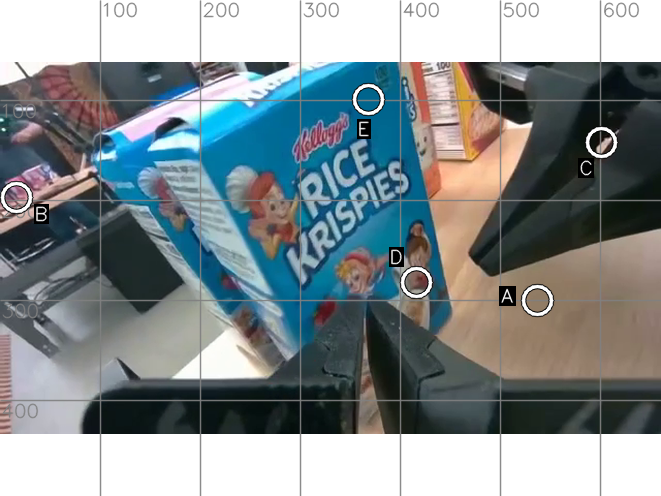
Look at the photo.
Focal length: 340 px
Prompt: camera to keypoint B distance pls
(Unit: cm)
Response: 195.2

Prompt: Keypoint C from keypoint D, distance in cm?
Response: 9.7

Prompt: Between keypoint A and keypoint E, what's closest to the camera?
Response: keypoint E

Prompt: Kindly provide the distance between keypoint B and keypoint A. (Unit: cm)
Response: 268.5

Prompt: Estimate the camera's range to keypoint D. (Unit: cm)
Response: 13.2

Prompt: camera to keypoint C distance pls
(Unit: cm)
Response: 13.7

